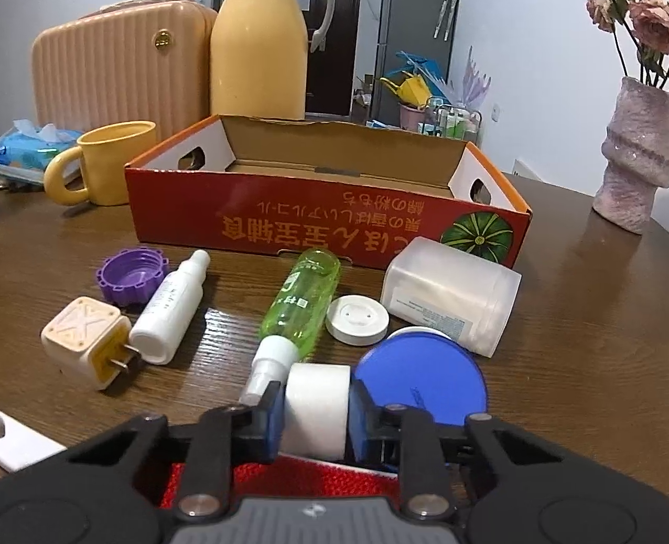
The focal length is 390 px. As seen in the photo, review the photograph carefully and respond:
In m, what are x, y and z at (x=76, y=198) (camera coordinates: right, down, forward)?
(-0.287, -0.088, 0.364)

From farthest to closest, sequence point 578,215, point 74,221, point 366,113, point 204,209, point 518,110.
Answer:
point 366,113
point 518,110
point 578,215
point 74,221
point 204,209

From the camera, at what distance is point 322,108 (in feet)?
14.22

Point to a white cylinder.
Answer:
(317, 411)

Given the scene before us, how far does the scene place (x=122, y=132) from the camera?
0.41 m

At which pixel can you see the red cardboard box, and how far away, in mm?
(315, 219), 290 mm

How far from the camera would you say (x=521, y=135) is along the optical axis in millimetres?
1408

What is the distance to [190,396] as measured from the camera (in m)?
0.19

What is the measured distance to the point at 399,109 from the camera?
2774 mm

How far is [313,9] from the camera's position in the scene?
374.8 centimetres

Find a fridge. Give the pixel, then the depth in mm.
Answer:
(420, 25), 2472 mm

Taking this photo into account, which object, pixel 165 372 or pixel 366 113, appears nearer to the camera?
pixel 165 372

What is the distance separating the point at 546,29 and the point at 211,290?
1.57m

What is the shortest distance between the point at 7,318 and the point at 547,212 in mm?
626

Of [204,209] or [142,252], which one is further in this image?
[204,209]

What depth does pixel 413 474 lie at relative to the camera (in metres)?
0.07

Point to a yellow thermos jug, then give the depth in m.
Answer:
(257, 41), 0.437 m

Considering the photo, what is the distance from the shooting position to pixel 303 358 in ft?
0.68

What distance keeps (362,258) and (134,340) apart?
180 mm

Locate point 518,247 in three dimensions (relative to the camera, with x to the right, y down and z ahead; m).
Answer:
(0.146, -0.021, 0.286)

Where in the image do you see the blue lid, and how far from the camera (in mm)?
(422,382), 167 mm

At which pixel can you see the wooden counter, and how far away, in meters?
(603, 319), 0.291 meters

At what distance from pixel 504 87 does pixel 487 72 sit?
1.023ft
